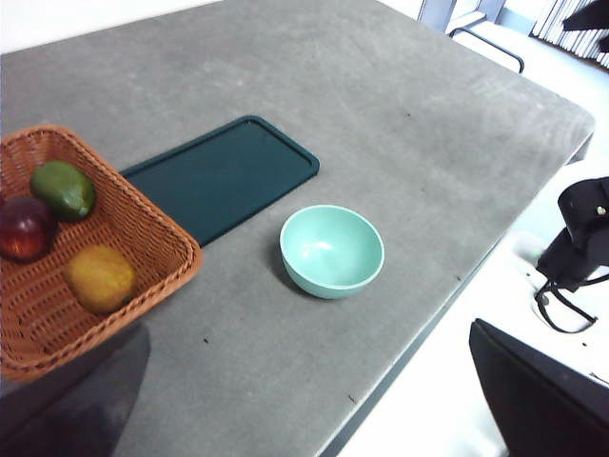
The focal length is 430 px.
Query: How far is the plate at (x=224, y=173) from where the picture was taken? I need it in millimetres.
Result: 608 mm
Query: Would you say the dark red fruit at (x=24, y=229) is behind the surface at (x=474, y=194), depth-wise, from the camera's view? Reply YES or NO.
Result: NO
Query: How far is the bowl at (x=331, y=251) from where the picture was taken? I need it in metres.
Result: 0.529 m
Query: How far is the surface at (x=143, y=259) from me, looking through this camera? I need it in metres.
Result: 0.485 m
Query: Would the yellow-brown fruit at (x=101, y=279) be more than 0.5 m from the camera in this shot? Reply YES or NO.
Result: NO
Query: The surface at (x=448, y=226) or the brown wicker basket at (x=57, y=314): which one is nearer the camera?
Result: the brown wicker basket at (x=57, y=314)
